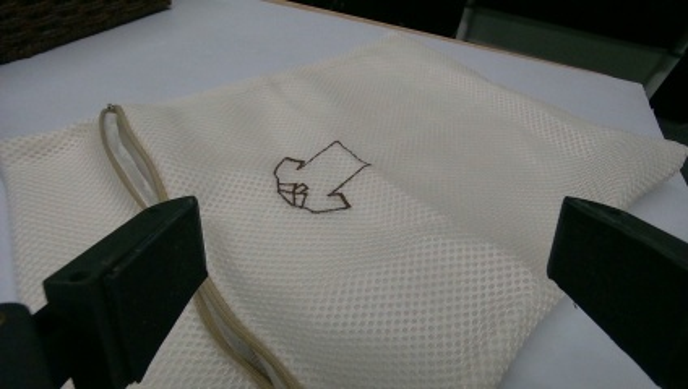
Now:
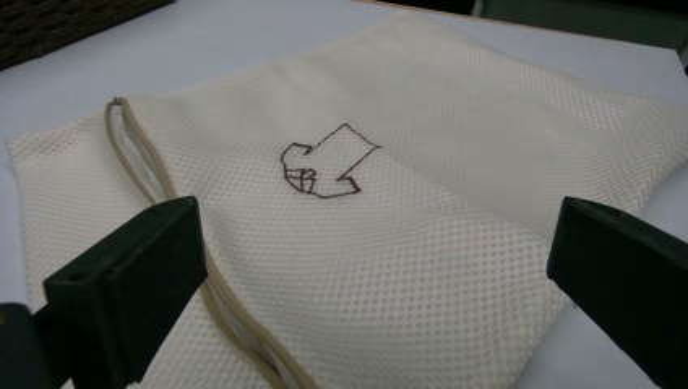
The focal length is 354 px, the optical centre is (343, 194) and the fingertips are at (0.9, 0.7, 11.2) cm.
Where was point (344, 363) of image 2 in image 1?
[335, 374]
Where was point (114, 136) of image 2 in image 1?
[108, 144]
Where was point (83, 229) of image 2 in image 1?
[75, 236]
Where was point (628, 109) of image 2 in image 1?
[599, 138]
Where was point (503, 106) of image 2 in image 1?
[486, 130]
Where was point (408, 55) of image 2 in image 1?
[397, 76]
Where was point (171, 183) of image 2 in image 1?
[166, 194]
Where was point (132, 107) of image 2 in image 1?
[127, 115]
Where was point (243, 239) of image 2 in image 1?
[237, 251]
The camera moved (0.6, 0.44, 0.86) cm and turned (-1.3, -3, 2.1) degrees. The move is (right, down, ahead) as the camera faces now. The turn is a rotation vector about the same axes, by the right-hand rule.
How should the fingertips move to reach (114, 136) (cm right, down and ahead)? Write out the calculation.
Same point in image 1: (108, 144)
Lens distortion: small
Without the rotation = (108, 144) rotated by (1.3, 3, -2.1) degrees = (131, 146)
Parallax in x = 131 - 114 = 17 px
Pixels from centre = 131 - 343 = -212 px
Depth = (focal length * move right - pixels from centre * move ahead) / parallax = (354 * 0.6 - (-212) * 0.86) / 17 = (212.4 - (-182.32)) / 17 = 394.72 / 17 = 23.2 cm
Right of the camera ~ -15.2 cm
Down from the camera ~ -3.8 cm
From the fingertips = (right, down, depth) - fingertips = (-15.2, -3.8, 23.2) - (0.9, 0.7, 11.2) = (-16.1, -4.5, 12.0) cm
If I closed now, would that point be between the fingertips? no
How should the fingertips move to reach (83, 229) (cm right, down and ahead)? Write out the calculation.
Same point in image 1: (75, 236)
Lens distortion: small
Without the rotation = (75, 236) rotated by (1.3, 3, -2.1) degrees = (105, 236)
Parallax in x = 105 - 83 = 22 px
Pixels from centre = 105 - 343 = -238 px
Depth = (focal length * move right - pixels from centre * move ahead) / parallax = (354 * 0.6 - (-238) * 0.86) / 22 = (212.4 - (-204.68)) / 22 = 417.08 / 22 = 19.0 cm
Right of the camera = (x - centre x) * depth / focal length = (83 - 343) * 19.0 / 354 = -14.0 cm
Down from the camera = (y - centre y) * depth / focal length = (229 - 194) * 19.0 / 354 = 1.9 cm
From the fingertips = (right, down, depth) - fingertips = (-14.0, 1.9, 19.0) - (0.9, 0.7, 11.2) = (-14.9, 1.2, 7.8) cm
If I closed now, would that point be between the fingertips? no
